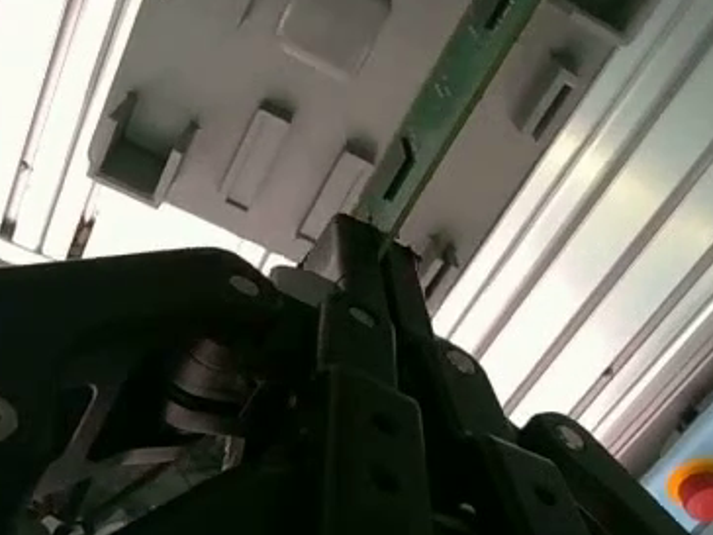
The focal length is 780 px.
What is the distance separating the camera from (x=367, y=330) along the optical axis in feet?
0.41

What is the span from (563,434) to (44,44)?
1.141 ft

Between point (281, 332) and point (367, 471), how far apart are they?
38 mm

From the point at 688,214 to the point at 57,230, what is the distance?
0.35 meters

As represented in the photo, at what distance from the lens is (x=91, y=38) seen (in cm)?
38.1

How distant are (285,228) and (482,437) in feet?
1.05

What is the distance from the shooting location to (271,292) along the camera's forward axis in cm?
12.1

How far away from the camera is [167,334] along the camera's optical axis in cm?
10.3

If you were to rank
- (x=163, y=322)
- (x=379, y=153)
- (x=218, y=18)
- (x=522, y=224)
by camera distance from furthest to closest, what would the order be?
(x=522, y=224), (x=379, y=153), (x=218, y=18), (x=163, y=322)

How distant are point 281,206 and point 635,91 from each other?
18.7 centimetres

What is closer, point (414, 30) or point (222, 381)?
point (222, 381)

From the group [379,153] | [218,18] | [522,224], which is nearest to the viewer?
[218,18]

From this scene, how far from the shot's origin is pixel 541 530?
0.09m

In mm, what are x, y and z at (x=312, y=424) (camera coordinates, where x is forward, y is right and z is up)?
(94, -5, -19)

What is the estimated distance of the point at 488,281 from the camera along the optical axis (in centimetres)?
44.7

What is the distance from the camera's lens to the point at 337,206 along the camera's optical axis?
406 mm

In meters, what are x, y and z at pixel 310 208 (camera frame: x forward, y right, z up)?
(0.411, -0.025, 0.031)

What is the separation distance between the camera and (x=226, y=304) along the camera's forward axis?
0.11m

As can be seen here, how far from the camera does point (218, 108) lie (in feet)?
1.28

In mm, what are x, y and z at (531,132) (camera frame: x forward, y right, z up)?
(382, 84, 65)

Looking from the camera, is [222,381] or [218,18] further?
[218,18]

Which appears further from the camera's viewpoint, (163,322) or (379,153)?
(379,153)

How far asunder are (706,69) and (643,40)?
36 millimetres
